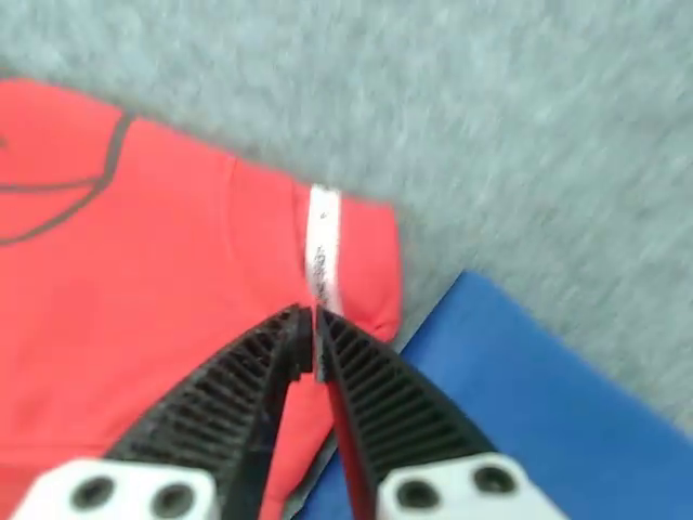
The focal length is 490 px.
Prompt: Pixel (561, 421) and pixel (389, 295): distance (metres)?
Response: Approximately 0.081 metres.

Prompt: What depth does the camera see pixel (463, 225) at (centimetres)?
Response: Approximately 19.7 centimetres.

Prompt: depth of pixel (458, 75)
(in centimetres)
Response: Approximately 18.9 centimetres.

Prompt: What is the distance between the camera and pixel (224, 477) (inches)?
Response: Approximately 3.1 inches.

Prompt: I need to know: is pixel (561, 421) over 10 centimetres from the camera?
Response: Yes.

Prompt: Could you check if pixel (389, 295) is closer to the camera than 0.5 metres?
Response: Yes.

